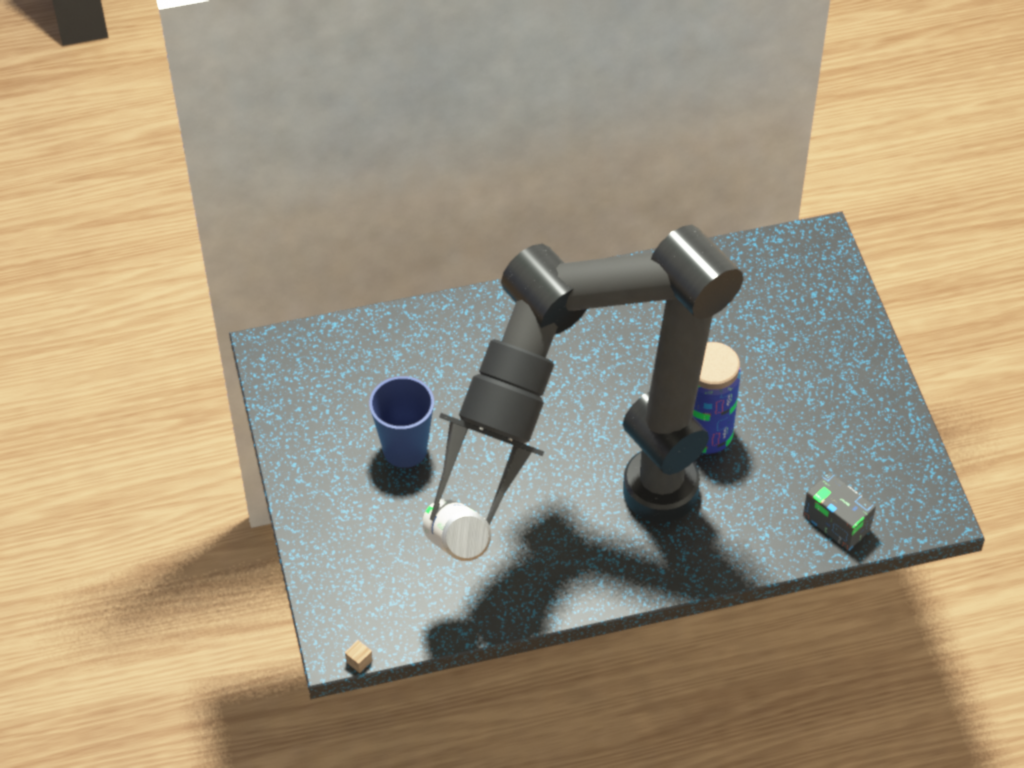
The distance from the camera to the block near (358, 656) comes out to 2.62 metres.
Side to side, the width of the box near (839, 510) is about 0.06 metres.
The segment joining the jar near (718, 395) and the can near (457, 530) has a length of 0.41 metres.
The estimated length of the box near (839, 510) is 0.08 metres.
